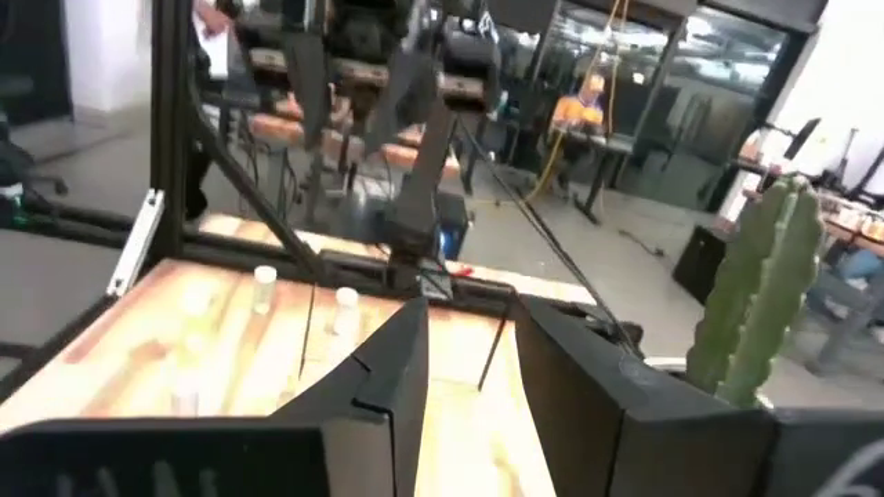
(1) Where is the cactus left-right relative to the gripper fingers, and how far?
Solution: right: 26.6 centimeters
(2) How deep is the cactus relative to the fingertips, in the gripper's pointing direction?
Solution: approx. 24.9 centimeters
